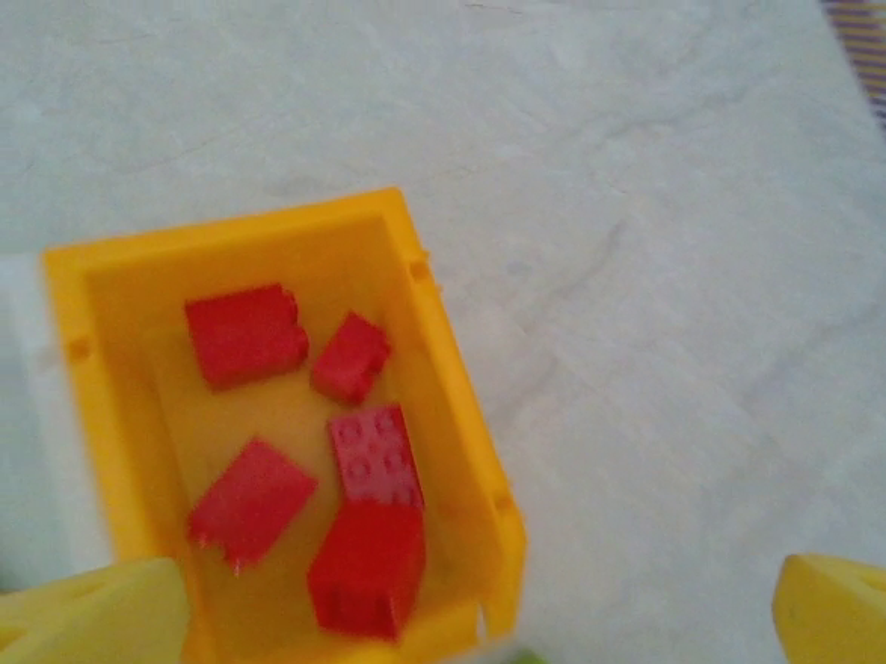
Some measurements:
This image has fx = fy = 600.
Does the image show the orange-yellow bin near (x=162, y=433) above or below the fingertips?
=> In the image, the orange-yellow bin near (x=162, y=433) is above the fingertips.
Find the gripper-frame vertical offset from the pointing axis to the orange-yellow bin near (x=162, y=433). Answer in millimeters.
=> For the arm to point straight at the orange-yellow bin near (x=162, y=433), its up/down shift in the gripper's own frame is 55 millimeters down.
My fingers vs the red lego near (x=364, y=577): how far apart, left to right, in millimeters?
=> 38 millimeters left to line up with the red lego near (x=364, y=577).
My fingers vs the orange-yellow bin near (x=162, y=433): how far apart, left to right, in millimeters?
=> 124 millimeters left to line up with the orange-yellow bin near (x=162, y=433).
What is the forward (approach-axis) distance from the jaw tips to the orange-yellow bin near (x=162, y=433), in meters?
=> The orange-yellow bin near (x=162, y=433) is 0.130 meters ahead.
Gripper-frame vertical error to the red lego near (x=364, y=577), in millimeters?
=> The gripper's vertical error to the red lego near (x=364, y=577), expressed in its own frame, is 83 millimeters down.
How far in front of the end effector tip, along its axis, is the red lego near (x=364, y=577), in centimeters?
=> About 8.3 centimeters along the axis.
